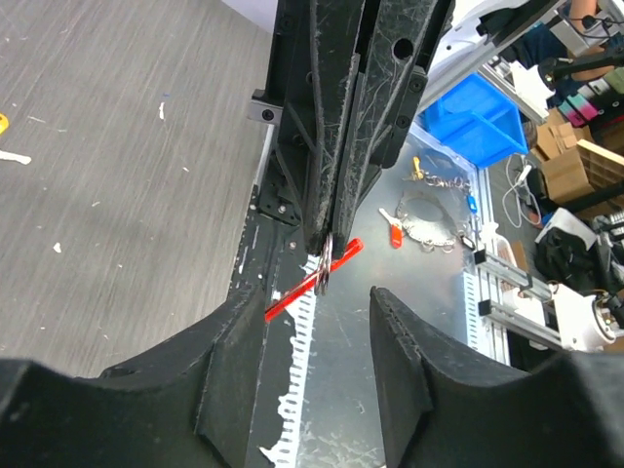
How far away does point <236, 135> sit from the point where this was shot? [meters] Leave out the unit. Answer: 0.632
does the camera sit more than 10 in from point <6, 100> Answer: yes
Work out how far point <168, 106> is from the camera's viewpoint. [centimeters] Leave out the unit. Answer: 58.0
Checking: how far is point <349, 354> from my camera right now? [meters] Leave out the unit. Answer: 0.596
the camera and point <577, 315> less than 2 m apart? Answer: yes
